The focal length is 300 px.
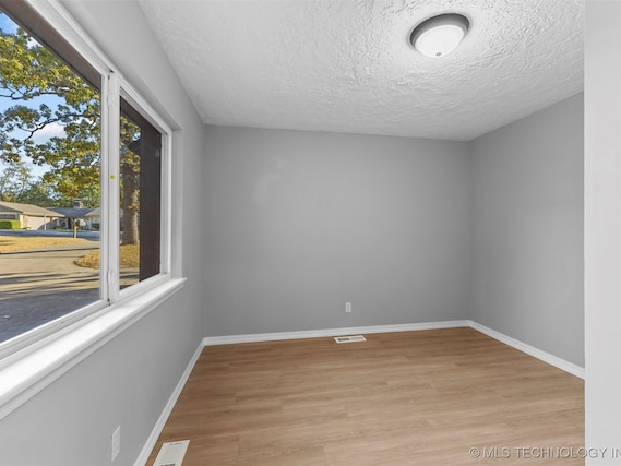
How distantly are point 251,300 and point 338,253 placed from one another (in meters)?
1.17

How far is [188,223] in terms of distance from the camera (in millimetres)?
2751

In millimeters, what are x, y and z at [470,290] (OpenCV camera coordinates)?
(2157, 776, 4019)

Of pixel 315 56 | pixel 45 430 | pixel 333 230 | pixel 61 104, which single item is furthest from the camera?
pixel 333 230

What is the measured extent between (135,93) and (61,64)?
0.57 m

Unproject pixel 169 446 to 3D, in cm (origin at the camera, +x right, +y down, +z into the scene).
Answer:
(-83, 127, 183)

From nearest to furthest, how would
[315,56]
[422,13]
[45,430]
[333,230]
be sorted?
[45,430] < [422,13] < [315,56] < [333,230]

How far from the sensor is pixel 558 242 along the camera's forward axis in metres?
2.83

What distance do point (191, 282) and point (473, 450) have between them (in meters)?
2.48

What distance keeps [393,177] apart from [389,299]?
1553mm

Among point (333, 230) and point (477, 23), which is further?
point (333, 230)

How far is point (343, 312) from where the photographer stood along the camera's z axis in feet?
12.3

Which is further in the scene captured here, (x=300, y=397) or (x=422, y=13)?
(x=300, y=397)

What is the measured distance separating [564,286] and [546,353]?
2.34 ft

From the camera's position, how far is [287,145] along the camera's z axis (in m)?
3.61

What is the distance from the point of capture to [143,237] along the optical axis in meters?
2.10

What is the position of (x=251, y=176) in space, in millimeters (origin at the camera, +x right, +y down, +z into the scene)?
(-677, -657, 3549)

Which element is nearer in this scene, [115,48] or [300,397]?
[115,48]

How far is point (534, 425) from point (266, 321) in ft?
8.47

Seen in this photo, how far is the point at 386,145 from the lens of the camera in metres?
3.83

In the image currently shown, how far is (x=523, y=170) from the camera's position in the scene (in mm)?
3196

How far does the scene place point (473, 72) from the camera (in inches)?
90.0

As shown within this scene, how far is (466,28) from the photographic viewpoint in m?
1.77
